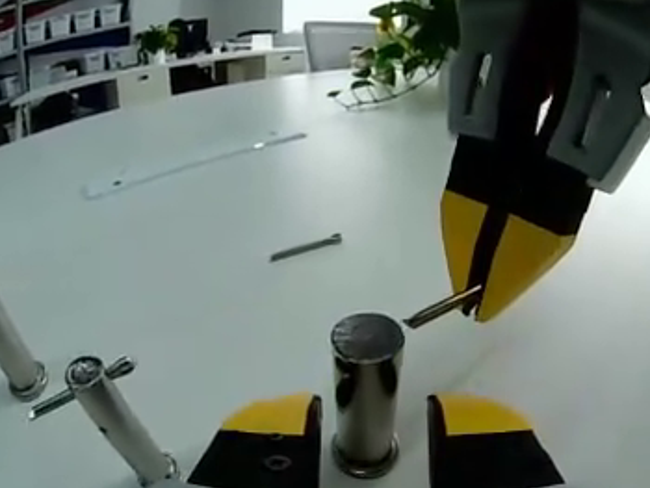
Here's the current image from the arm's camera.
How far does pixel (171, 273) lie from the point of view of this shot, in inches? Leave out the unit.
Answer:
9.5
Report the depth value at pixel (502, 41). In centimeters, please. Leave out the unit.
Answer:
11.5
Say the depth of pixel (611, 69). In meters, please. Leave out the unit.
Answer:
0.088
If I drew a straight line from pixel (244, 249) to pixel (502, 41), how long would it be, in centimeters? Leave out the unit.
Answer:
20.5
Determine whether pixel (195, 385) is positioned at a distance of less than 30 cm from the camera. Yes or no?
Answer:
Yes.
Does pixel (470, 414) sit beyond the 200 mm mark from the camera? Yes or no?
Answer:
No.
